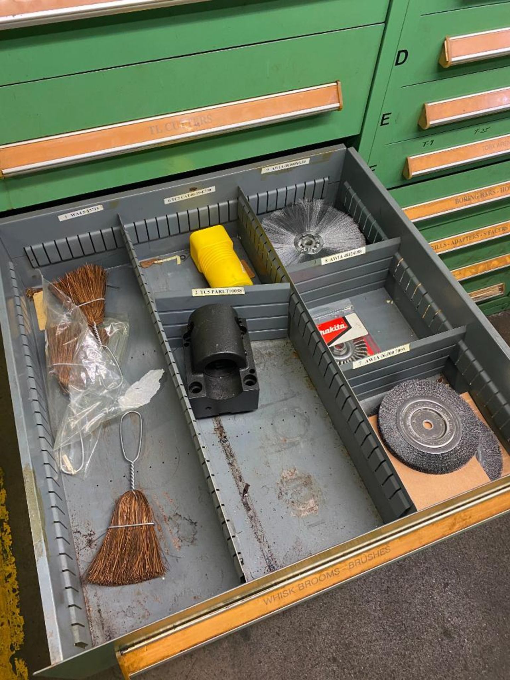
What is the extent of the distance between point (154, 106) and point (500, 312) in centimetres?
195

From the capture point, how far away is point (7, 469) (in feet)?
5.95

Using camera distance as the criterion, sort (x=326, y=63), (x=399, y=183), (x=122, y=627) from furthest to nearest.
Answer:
1. (x=399, y=183)
2. (x=326, y=63)
3. (x=122, y=627)

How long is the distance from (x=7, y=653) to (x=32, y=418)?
1048 mm

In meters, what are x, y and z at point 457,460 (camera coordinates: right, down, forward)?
(0.43, 0.26, 1.05)

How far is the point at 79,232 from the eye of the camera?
122 centimetres

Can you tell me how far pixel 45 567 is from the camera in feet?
2.57

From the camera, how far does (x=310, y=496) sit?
1.04 metres

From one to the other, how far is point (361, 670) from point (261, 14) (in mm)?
1804

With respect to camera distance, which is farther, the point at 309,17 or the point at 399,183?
the point at 399,183

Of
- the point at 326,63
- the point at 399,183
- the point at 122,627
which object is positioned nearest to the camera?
the point at 122,627

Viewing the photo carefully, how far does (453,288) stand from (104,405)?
83 centimetres

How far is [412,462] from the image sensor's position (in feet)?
3.49

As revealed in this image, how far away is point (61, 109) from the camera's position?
3.19 ft

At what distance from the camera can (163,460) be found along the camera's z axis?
1.06 metres

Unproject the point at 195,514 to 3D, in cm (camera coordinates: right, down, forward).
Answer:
(-12, 36, 100)

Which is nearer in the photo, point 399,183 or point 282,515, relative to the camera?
point 282,515

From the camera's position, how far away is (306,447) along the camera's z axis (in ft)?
3.62

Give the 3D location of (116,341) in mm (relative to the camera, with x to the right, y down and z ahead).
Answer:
(-343, 4, 1215)

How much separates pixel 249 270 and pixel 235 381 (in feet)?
1.28

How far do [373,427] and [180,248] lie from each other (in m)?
0.70

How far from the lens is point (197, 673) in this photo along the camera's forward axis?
5.03 ft
